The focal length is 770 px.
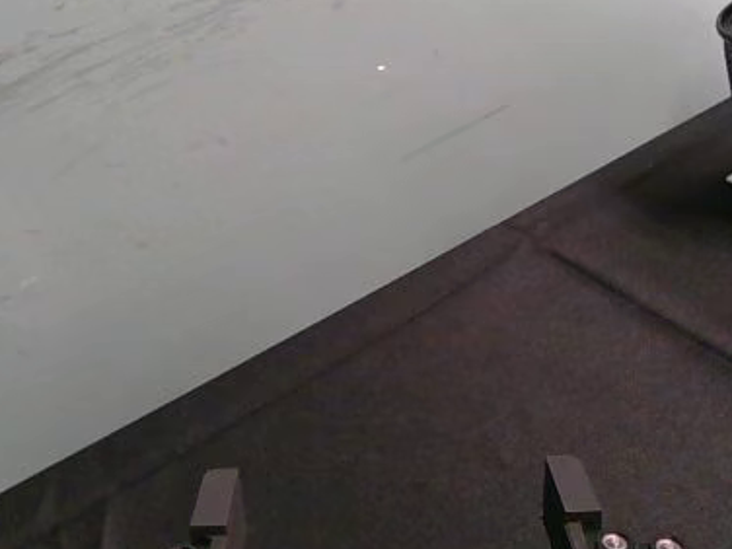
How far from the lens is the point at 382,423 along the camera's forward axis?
0.363 m

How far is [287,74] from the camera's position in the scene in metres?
0.660

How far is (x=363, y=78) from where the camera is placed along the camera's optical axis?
68.2 cm

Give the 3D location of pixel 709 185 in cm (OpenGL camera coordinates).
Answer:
(18.8, 4.9, -41.6)

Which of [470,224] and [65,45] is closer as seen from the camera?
[65,45]

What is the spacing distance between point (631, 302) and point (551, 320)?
3.8cm

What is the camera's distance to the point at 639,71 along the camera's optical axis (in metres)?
0.767

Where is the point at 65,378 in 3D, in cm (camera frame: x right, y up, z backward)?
(-27.7, -9.5, -71.8)

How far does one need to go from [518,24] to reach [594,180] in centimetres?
29.9

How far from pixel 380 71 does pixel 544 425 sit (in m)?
0.439

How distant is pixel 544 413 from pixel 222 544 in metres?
0.196

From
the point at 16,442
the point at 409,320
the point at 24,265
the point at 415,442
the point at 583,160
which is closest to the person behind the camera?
the point at 415,442

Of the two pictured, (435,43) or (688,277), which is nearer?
(688,277)

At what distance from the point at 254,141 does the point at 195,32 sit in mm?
108

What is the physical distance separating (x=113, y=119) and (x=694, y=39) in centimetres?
58.0

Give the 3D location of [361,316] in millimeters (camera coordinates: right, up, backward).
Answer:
(-3, -23, -442)

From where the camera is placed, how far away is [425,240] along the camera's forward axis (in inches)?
30.49

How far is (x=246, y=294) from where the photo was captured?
0.738 m

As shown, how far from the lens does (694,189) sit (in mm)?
419

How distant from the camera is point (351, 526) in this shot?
1.053 feet

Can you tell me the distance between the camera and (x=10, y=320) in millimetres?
679

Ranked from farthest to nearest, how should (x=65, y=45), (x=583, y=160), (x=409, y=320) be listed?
(x=583, y=160) > (x=65, y=45) > (x=409, y=320)

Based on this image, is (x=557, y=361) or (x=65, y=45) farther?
(x=65, y=45)
